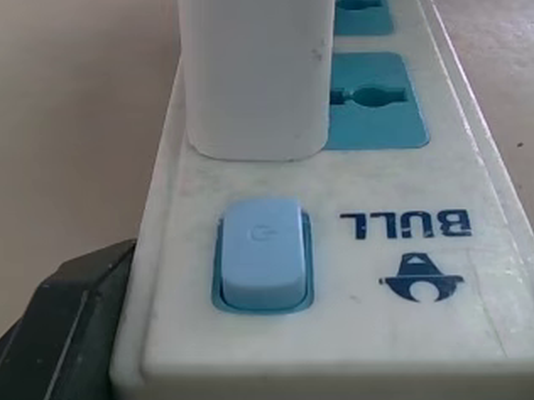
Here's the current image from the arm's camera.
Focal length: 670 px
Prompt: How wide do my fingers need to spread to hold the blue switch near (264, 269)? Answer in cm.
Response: 1.2 centimeters

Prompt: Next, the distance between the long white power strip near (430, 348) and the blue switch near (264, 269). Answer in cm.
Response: 2.2 centimeters

